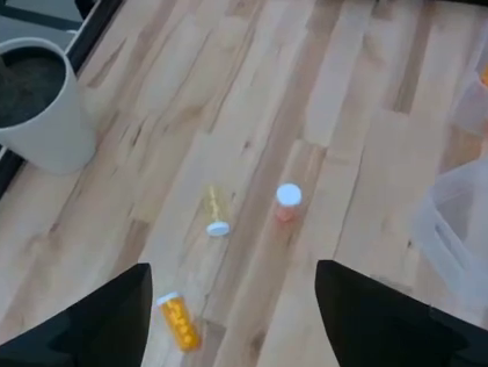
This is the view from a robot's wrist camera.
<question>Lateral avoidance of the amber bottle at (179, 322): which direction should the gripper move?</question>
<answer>Right.</answer>
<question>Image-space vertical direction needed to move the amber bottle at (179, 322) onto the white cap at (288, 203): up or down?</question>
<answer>Up.</answer>
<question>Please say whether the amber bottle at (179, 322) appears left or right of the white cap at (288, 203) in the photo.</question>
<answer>Left.</answer>
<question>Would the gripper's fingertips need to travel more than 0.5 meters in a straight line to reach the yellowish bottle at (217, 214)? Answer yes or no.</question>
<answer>No.</answer>
